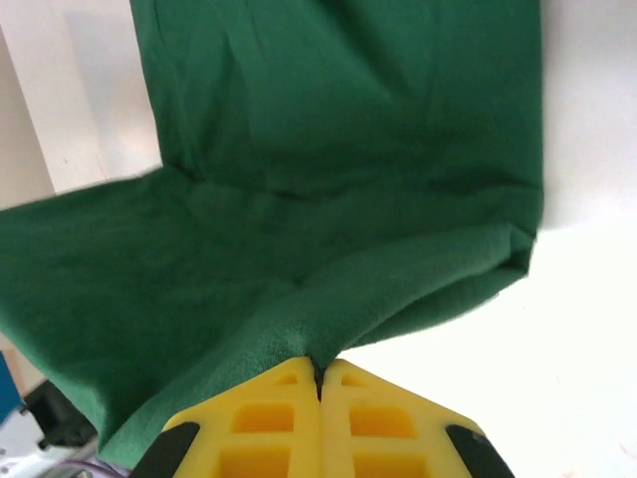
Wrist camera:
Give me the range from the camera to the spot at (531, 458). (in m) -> 0.235 meters.
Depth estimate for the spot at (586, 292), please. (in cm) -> 18.9 centimeters.
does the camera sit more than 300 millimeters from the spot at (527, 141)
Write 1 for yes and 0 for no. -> 0
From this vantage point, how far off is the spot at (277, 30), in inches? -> 9.7 inches.
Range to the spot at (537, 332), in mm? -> 210 millimeters.
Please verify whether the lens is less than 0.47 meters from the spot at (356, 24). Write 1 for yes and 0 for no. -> 1
